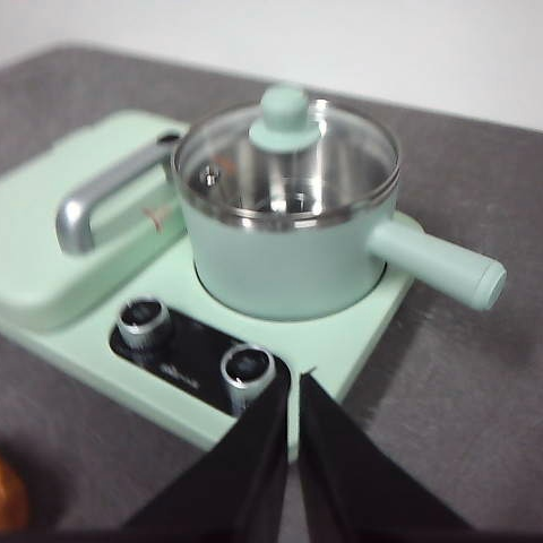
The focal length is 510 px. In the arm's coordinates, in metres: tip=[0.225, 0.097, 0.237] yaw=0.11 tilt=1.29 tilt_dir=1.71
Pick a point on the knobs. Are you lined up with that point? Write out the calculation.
Knobs: pixel (248, 367)
Going straight down, the gripper lands: below the picture
Offset right in the picture ≈ -0.035 m
Offset up in the picture ≈ 0.127 m
Picture right, in the arm's axes = (cos(yaw), sin(yaw)) = (cos(0.11), sin(0.11)) = (0.994, 0.110)
Picture up, in the arm's axes = (-sin(yaw), cos(yaw)) = (-0.110, 0.994)
Move = offset right * picture right + offset up * picture up = -0.035 * (0.994, 0.110) + 0.127 * (-0.110, 0.994) = (-0.049, 0.122) m
Goal = tip + move = (0.225, 0.097) + (-0.049, 0.122) = (0.176, 0.219) m
Length of the move = sqrt((-0.049)^2 + 0.122^2) = 0.131 m
Lined up (within 0.02 m)? 0.131 >= 0.02, so no
